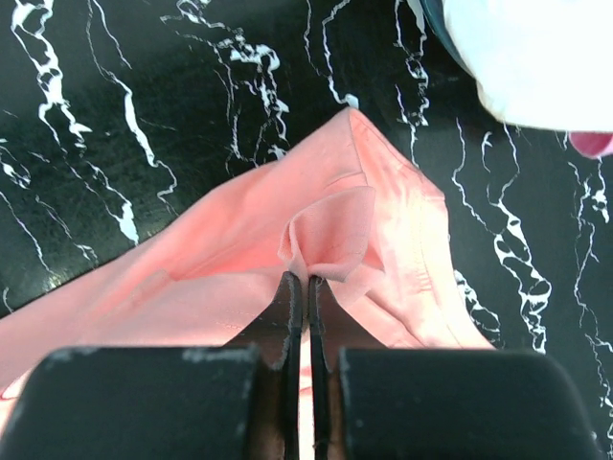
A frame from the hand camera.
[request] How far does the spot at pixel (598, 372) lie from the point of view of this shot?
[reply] 0.320 metres
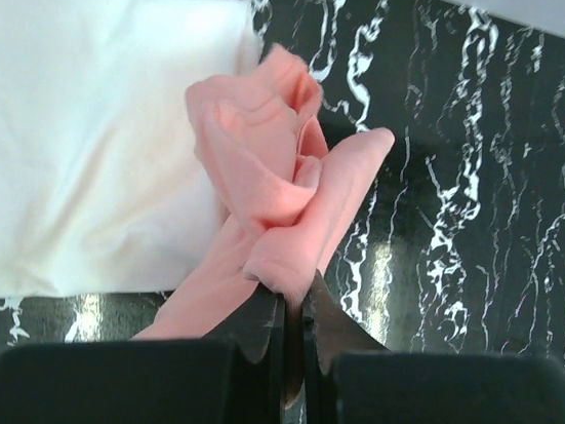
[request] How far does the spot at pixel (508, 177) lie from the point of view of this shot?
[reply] 0.433 metres
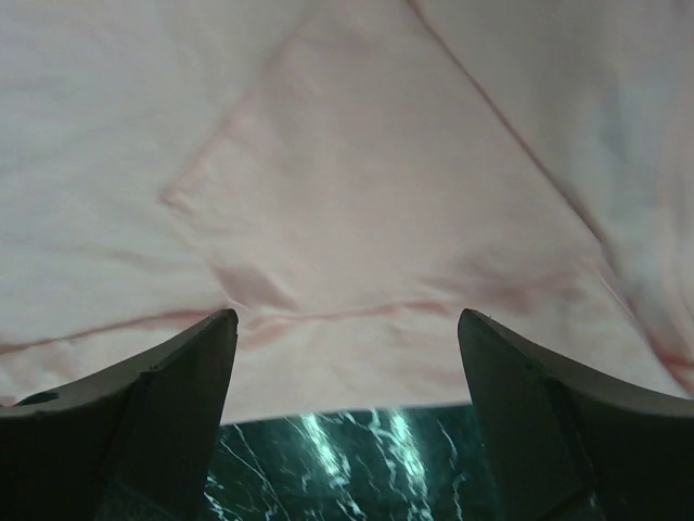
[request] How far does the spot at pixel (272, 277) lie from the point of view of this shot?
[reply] 0.272 metres
